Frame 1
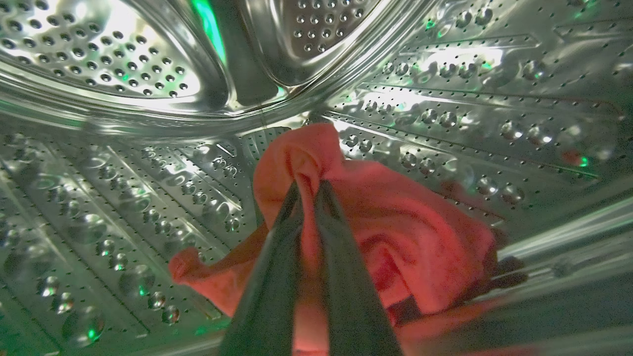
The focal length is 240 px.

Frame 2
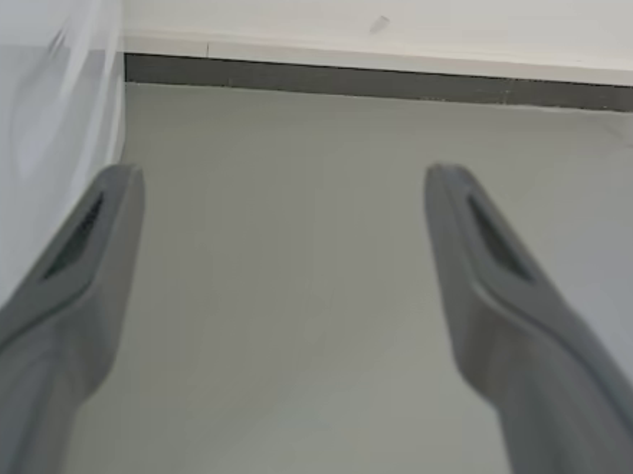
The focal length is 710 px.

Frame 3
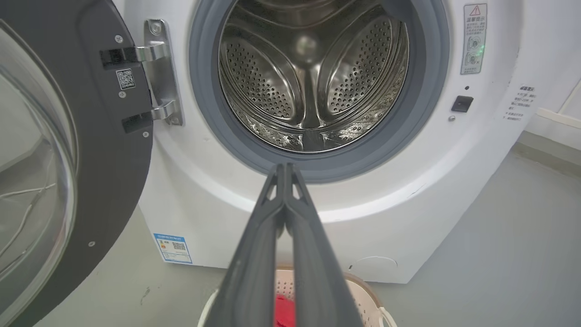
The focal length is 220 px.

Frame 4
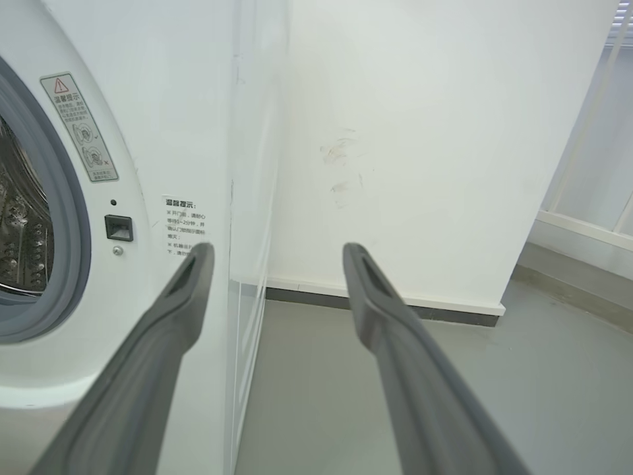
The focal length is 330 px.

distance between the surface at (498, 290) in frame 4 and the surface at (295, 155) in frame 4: 26.9 inches
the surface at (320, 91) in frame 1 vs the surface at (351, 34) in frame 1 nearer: The surface at (351, 34) in frame 1
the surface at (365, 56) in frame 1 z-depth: 11.8 inches
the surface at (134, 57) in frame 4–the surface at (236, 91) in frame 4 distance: 2.7 inches
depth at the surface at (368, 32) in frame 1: 11.1 inches
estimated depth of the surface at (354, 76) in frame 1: 12.4 inches
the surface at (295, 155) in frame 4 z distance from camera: 33.2 inches
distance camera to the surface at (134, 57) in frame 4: 7.5 inches
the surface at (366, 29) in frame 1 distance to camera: 11.0 inches
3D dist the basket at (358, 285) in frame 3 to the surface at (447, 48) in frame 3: 16.5 inches
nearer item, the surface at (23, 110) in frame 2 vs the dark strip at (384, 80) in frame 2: The surface at (23, 110) in frame 2
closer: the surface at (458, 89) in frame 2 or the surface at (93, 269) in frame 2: The surface at (93, 269) in frame 2
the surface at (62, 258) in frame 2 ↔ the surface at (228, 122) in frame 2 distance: 31.0 inches
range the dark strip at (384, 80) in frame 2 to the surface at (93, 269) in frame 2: 33.9 inches
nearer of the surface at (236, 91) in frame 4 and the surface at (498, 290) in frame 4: The surface at (236, 91) in frame 4
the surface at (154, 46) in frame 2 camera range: 34.3 inches
